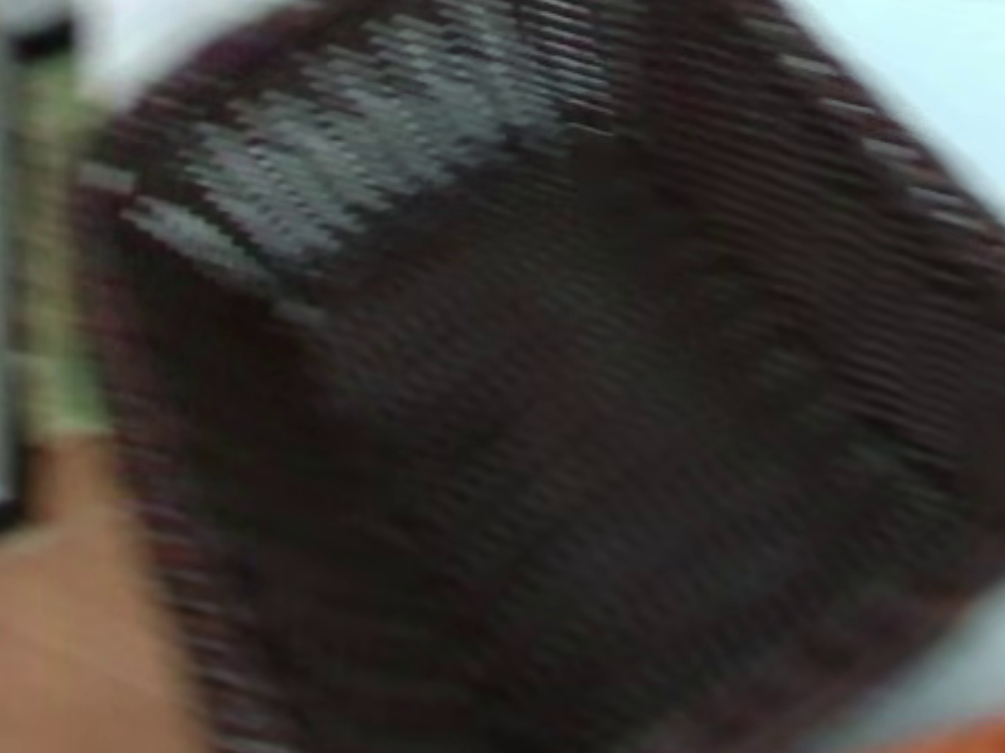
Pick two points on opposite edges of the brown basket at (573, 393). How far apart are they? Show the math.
Physical size ≈ 20.6 cm
Edge pixels: (161, 575), (950, 176)
Size in the image = √((950 − 161)² + (575 − 176)²) = 884 px
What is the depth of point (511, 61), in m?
0.453
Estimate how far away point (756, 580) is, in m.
0.372
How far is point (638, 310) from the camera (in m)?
0.431
